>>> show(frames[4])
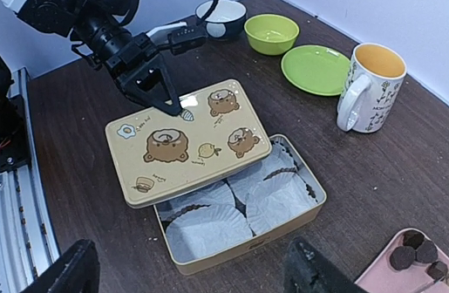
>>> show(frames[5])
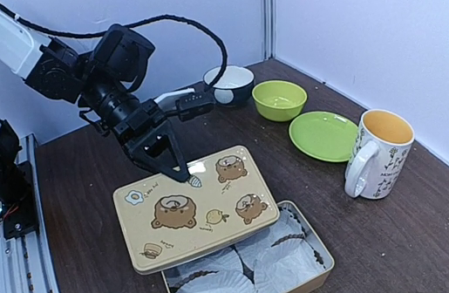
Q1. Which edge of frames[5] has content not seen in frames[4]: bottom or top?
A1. Top.

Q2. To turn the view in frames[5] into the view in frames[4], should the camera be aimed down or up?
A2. Down.

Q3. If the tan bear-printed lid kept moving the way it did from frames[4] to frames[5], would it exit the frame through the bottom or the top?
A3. The bottom.

